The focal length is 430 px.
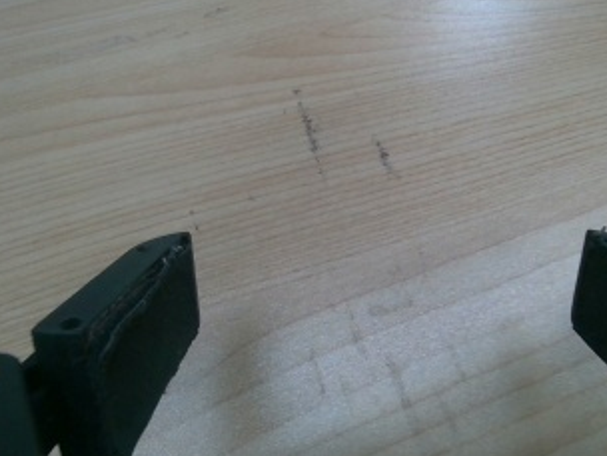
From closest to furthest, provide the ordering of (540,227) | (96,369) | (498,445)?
(96,369) → (498,445) → (540,227)

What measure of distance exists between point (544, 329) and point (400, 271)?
0.042 meters

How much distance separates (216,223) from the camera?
140 mm

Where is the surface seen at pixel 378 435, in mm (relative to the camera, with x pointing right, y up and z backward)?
(19, -51, -106)

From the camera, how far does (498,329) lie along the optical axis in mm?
114

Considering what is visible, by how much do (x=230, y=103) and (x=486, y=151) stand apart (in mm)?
93

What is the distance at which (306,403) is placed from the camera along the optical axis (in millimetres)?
112

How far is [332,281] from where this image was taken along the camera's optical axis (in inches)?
4.98

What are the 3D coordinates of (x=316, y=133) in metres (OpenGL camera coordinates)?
(0.005, 0.033, -0.152)

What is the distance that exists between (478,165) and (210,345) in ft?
0.327

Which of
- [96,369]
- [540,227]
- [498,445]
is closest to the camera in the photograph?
[96,369]

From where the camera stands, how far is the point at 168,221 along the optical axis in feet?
0.468

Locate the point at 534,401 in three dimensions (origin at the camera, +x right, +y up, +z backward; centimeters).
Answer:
(5.8, -4.4, -10.5)

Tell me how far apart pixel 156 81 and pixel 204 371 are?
113mm

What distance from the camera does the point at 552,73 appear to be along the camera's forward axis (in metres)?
0.152

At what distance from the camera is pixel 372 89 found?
15.8 centimetres

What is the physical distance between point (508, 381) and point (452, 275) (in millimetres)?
31

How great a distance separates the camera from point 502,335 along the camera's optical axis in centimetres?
11.3

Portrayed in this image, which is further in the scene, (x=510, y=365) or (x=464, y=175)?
(x=464, y=175)

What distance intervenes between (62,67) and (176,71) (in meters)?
0.048

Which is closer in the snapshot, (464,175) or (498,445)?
(498,445)

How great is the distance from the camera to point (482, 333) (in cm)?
11.4

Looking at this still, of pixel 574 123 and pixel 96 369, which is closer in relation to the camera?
pixel 96 369
